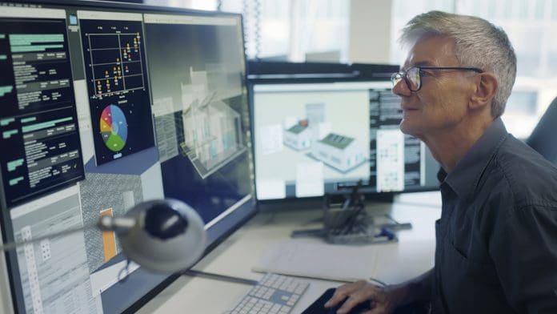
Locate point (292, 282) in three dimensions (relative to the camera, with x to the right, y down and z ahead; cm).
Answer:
(3, 31, 124)

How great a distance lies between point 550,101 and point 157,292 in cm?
111

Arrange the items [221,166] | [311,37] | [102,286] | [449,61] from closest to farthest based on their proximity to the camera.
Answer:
[102,286] < [449,61] < [221,166] < [311,37]

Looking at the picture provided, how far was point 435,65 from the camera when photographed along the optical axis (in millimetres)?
1142

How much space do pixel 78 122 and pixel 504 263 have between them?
800 millimetres

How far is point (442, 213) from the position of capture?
124 centimetres

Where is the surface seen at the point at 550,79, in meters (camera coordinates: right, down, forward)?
(1.75, -0.50, 3.20)

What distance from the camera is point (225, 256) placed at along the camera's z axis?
1432 mm

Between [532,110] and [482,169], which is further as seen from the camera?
[532,110]

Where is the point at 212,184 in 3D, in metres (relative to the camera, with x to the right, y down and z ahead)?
(-0.18, 0.07, 1.33)

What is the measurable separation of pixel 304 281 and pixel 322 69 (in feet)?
2.54

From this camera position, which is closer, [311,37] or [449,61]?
[449,61]

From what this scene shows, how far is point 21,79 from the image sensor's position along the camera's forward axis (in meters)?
0.75

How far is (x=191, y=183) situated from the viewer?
48.7 inches

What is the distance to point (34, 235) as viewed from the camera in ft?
2.60

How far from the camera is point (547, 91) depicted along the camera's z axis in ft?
10.3

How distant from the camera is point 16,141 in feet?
2.45

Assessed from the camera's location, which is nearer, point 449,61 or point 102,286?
point 102,286

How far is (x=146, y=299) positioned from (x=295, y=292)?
35 centimetres

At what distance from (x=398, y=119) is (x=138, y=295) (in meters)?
0.97

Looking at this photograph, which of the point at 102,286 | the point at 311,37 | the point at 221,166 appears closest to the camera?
the point at 102,286

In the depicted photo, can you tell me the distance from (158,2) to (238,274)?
1000 millimetres

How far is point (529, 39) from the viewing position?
3.18m
